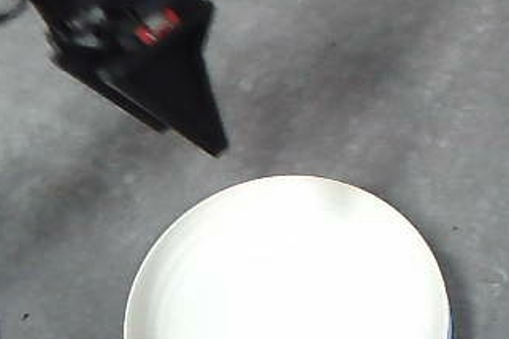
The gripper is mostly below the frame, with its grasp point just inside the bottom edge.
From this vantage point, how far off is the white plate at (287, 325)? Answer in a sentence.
As far as I can tell, the white plate at (287, 325) is 46.8 centimetres from the camera.
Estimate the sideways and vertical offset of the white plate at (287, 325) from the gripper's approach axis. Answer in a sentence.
To line the gripper up with the white plate at (287, 325) in its own frame, it should move 1.8 centimetres right and 20.0 centimetres down.
